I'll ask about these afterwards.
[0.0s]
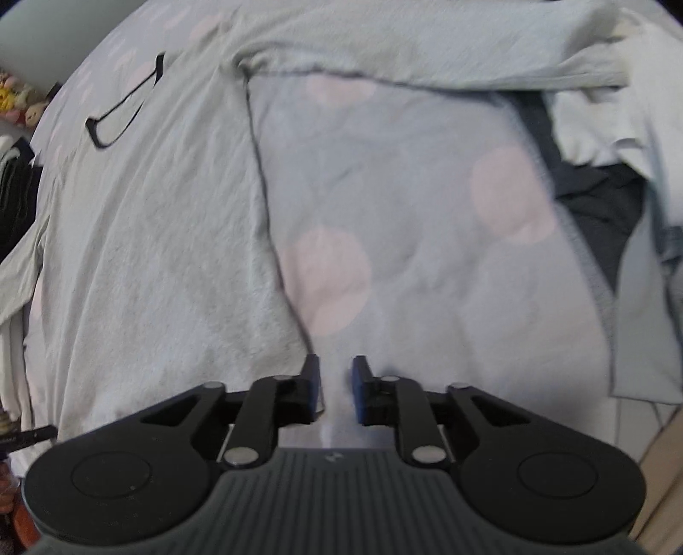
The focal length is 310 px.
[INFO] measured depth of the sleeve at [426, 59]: 21.9 cm.
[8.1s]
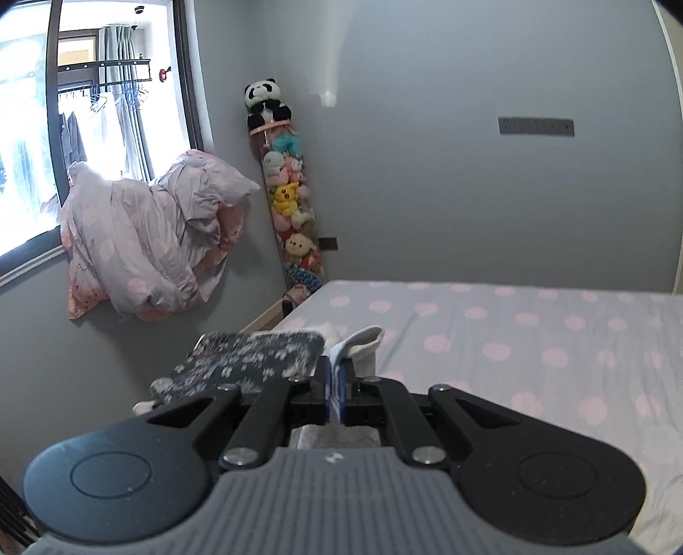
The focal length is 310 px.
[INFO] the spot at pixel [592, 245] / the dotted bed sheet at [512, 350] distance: 118.7 cm.
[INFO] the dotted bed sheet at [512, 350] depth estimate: 63.9 cm.
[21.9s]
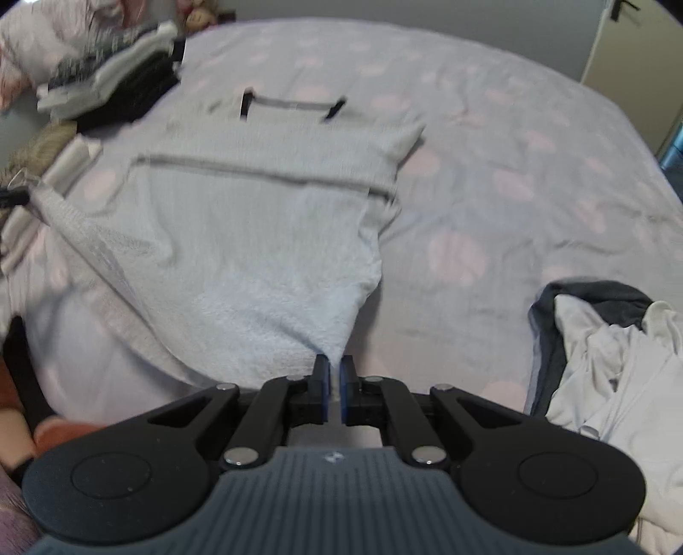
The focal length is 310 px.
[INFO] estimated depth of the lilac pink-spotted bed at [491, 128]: 46.9 cm.
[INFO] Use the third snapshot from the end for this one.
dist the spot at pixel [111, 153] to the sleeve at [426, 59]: 42.2 cm.
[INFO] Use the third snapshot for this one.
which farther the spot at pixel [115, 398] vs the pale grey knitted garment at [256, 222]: The pale grey knitted garment at [256, 222].
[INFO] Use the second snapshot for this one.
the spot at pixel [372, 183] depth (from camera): 179.3 cm.
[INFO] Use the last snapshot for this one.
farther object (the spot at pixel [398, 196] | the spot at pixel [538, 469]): The spot at pixel [398, 196].
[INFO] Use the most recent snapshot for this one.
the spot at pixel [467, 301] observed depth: 31.2 cm.
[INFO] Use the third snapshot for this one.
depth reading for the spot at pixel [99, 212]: 39.4 cm.
